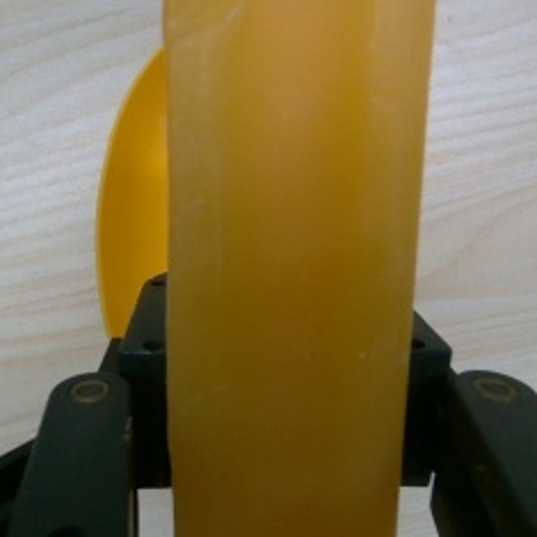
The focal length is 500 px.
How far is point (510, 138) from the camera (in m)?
0.20
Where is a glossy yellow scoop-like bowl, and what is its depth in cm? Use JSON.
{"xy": [131, 199], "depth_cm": 15.0}
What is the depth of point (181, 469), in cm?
7.2
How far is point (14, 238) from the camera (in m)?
0.20
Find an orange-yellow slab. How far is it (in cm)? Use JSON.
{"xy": [298, 74], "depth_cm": 5.7}
